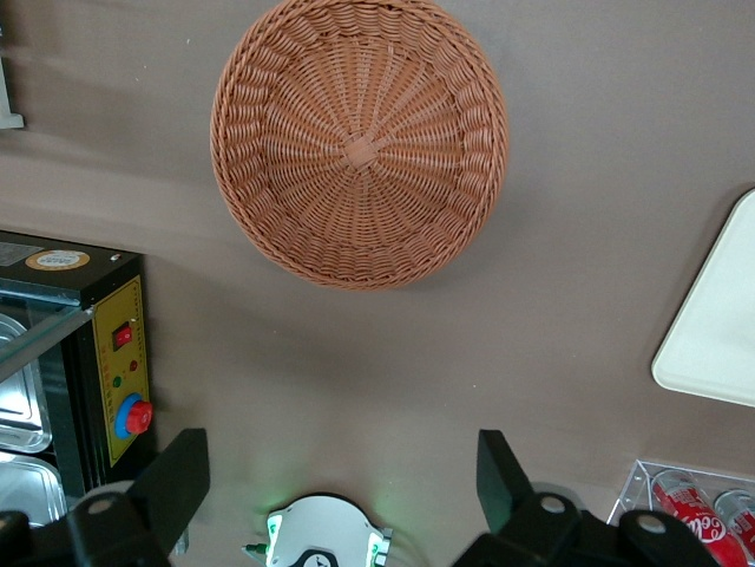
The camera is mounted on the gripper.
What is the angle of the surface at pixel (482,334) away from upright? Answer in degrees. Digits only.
90
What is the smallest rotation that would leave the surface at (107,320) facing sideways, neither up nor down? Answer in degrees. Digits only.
1
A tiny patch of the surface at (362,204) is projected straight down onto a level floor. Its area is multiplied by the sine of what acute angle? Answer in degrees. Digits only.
88
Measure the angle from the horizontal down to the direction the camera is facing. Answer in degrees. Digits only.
67
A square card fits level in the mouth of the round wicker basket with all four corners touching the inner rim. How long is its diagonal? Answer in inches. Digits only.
10.8
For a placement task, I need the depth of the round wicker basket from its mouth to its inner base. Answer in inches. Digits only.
1.8
